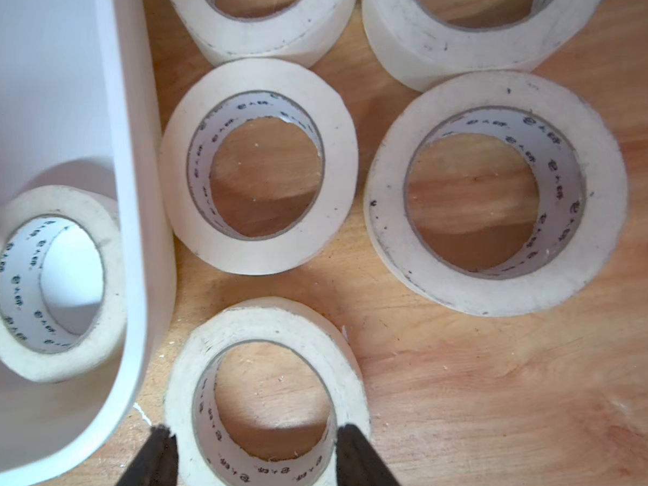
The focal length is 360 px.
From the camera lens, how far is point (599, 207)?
202 millimetres

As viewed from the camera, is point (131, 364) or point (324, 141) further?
point (324, 141)

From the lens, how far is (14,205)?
202 mm

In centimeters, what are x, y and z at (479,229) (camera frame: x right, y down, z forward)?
(8.9, -0.8, 23.8)

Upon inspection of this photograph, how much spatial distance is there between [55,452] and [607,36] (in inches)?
13.94

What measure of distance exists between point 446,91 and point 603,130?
0.073m

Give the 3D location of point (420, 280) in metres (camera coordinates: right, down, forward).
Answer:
(0.047, 0.018, 0.201)

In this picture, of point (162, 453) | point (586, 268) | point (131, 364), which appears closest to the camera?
point (162, 453)

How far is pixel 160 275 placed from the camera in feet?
0.580

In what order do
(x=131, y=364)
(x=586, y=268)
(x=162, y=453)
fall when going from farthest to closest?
(x=586, y=268), (x=131, y=364), (x=162, y=453)

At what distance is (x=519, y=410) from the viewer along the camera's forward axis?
234 millimetres

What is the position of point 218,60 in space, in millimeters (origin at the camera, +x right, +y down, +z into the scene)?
(-67, -107, 218)

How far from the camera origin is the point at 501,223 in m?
0.238

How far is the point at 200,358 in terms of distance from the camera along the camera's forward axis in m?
0.202

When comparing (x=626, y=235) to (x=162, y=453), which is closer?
(x=162, y=453)

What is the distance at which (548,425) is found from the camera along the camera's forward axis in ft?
0.768

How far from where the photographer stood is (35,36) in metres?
0.243

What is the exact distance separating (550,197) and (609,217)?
0.030 metres

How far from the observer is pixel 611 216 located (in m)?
0.202

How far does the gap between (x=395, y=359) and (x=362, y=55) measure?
0.180 m

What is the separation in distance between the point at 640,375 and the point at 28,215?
36.8 cm

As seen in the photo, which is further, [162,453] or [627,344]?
[627,344]

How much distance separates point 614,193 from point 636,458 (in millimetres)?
137
